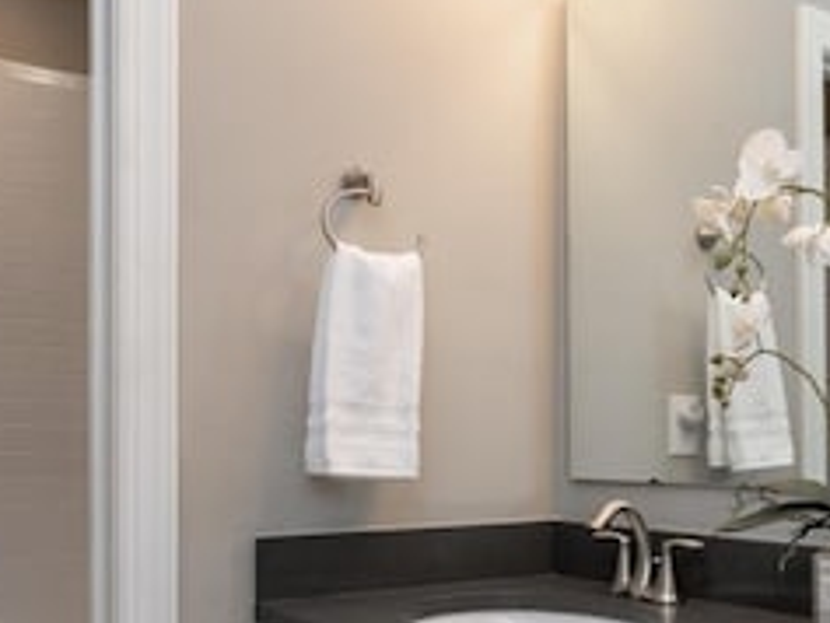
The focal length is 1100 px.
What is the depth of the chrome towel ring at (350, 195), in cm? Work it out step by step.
Edge pixels: (320, 229), (375, 176)
Actual span ~ 11.8 cm
Span in pixels = sqrt((375 - 320)**2 + (229 - 176)**2) = 76 px
Distance from the camera = focal length * actual span / span in pixels = 1100 * 11.8 / 76 = 170.8 cm
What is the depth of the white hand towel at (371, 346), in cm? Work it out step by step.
Edge pixels: (368, 249), (361, 480)
Actual span ~ 34.2 cm
Span in pixels = sqrt((368 - 361)**2 + (480 - 249)**2) = 231 px
Distance from the camera = focal length * actual span / span in pixels = 1100 * 34.2 / 231 = 162.9 cm
